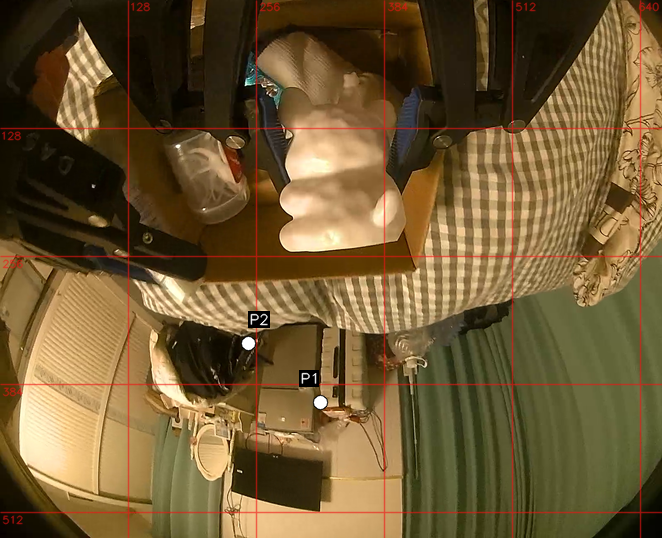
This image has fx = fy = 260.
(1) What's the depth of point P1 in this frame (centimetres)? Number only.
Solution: 134.1
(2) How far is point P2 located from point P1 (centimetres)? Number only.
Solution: 64.6
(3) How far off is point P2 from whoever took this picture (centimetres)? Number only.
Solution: 103.8
